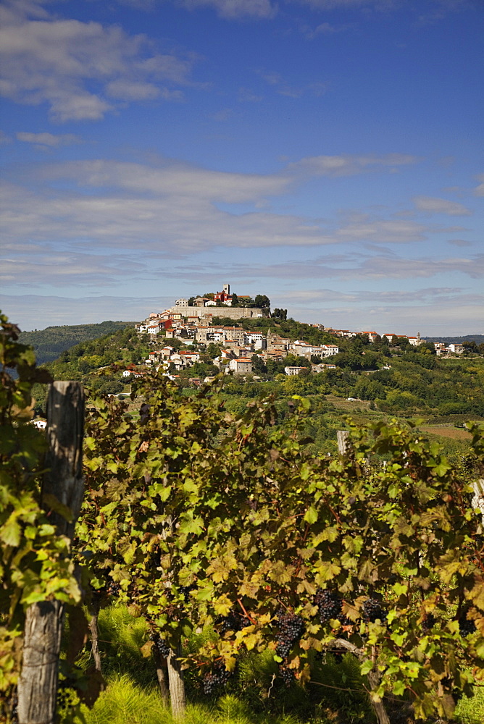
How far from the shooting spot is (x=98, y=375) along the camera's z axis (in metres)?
4.91

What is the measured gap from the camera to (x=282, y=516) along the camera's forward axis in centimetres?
350

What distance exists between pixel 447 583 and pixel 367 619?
2.38ft

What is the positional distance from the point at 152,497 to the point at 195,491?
0.61m

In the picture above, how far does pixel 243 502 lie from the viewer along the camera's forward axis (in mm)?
4039

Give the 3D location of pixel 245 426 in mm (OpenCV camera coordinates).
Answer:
(25, 490, 3902)

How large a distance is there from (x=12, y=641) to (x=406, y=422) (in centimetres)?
270

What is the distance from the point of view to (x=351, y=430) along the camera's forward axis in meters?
3.70

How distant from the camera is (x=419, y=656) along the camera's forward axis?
3271 millimetres

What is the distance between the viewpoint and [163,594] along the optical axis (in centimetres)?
416

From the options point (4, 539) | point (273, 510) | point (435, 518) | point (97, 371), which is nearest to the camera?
point (4, 539)

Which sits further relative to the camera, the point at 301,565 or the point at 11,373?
the point at 301,565

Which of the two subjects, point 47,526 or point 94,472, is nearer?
point 47,526

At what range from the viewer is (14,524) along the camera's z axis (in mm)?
2037

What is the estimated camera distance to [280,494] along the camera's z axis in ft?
12.5

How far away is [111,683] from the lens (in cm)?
469

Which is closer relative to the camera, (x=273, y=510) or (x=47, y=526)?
(x=47, y=526)

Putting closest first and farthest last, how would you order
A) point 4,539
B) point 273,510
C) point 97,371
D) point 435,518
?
point 4,539 → point 435,518 → point 273,510 → point 97,371

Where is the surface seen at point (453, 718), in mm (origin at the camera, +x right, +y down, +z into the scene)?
(1856, 3135, 4539)

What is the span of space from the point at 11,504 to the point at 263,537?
6.37 ft

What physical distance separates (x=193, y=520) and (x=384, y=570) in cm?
144

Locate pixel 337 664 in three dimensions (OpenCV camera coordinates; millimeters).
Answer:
(960, 3056, 5207)

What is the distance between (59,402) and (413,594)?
9.53 ft
